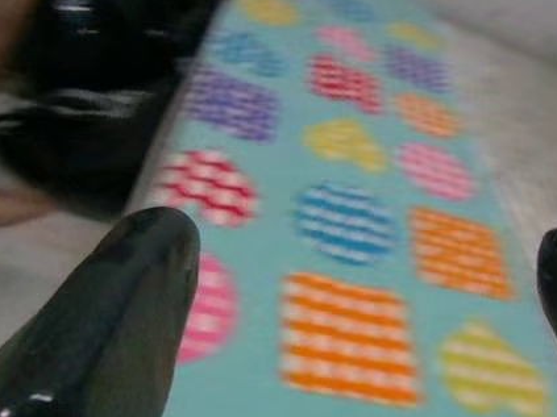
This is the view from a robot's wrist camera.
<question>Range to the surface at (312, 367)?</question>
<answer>47.7 cm.</answer>
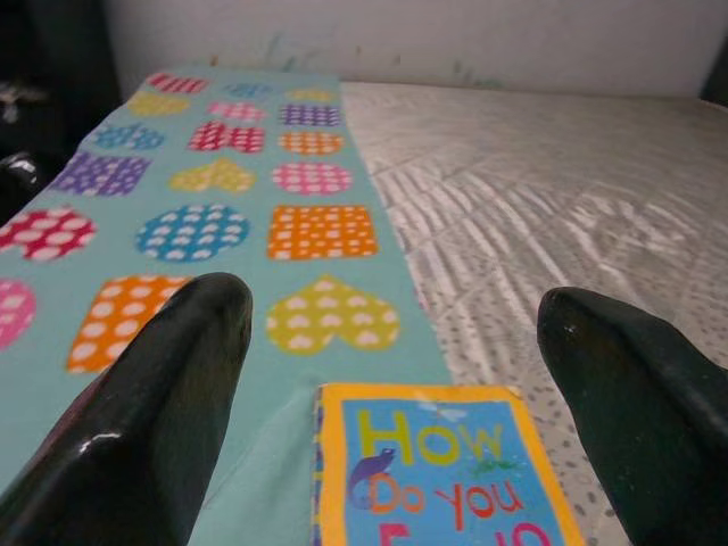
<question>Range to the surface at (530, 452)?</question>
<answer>33.0 cm.</answer>
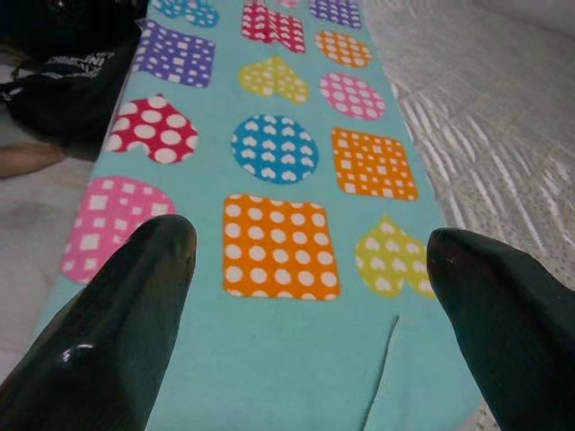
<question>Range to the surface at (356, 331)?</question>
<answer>39.1 cm.</answer>
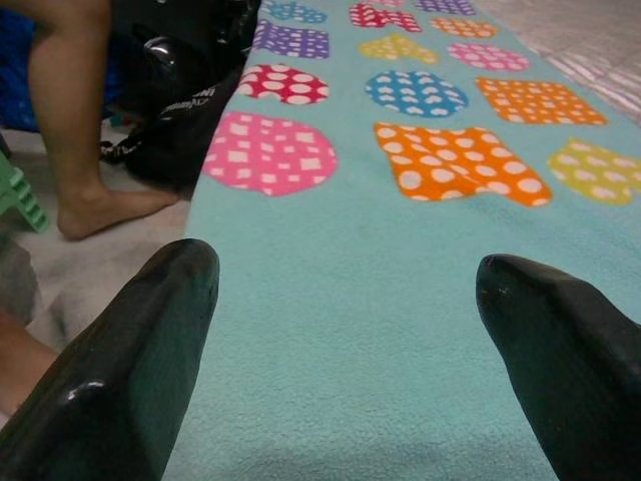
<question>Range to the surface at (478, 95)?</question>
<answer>51.9 cm.</answer>
